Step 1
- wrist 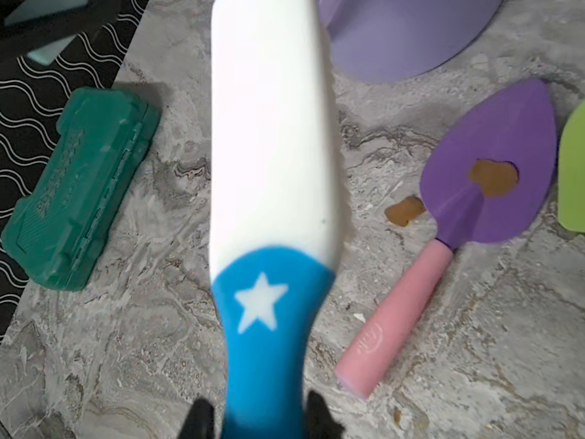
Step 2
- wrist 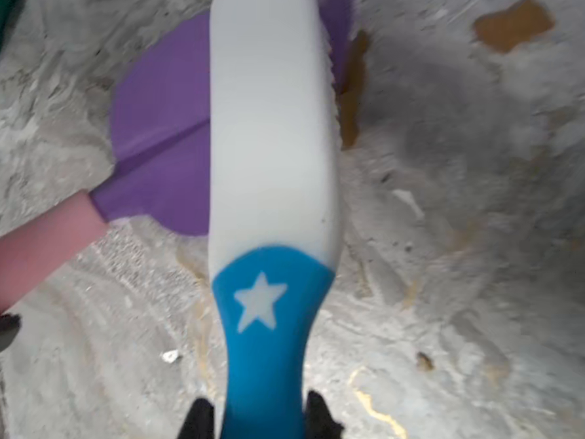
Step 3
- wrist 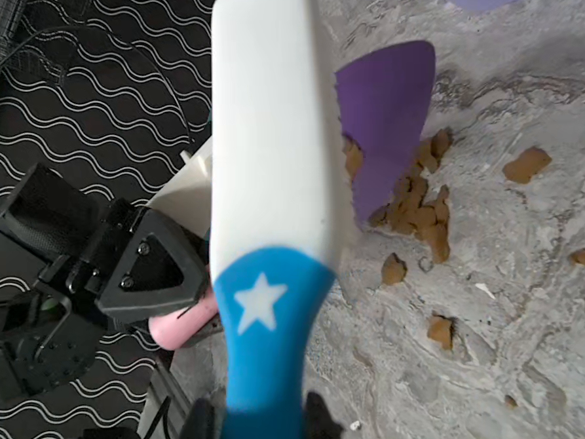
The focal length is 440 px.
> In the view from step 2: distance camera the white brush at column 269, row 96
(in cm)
11.4 cm
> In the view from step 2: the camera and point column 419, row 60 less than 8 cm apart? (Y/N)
N
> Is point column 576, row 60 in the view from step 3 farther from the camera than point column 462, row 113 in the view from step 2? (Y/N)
Y
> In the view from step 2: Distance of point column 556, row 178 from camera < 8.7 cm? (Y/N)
N
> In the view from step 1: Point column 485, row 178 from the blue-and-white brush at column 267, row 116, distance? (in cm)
23.0 cm
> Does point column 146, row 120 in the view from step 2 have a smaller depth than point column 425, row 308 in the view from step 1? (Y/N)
Y
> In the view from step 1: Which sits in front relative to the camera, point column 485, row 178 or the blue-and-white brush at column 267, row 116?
the blue-and-white brush at column 267, row 116
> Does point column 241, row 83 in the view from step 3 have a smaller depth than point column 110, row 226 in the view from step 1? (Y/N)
Y
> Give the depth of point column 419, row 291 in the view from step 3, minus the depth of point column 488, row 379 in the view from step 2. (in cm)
16.3 cm
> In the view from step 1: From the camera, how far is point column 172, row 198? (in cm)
48.9 cm
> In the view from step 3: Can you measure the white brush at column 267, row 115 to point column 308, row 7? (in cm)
3.3 cm
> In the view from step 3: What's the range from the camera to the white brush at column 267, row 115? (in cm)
11.3 cm
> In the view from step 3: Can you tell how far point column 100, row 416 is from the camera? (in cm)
73.7 cm
